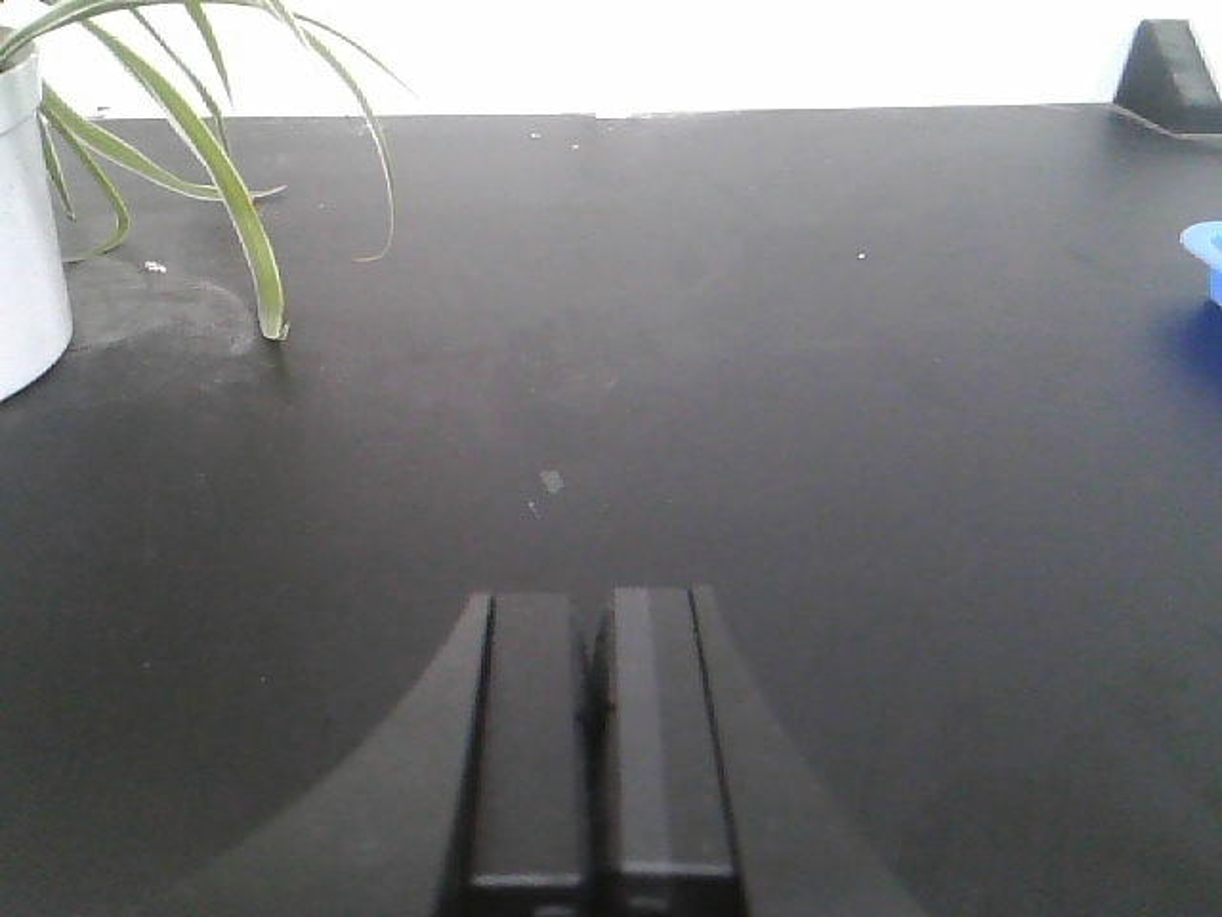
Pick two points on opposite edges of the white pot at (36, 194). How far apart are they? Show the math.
Physical size ≈ 14.0 cm
Edge pixels: (36, 60), (36, 379)
Size in the image = 379 − 60 = 319 px
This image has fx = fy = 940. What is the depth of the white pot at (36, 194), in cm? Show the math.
Distance from the camera = focal length × physical size ÷ size in the image = 940 × 14.0 ÷ 319 = 41.3 cm
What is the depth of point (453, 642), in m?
0.107
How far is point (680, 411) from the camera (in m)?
0.424
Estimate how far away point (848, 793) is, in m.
0.264
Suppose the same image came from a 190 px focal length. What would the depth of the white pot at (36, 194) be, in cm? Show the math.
Distance from the camera = focal length × physical size ÷ size in the image = 190 × 14.0 ÷ 319 = 8.3 cm
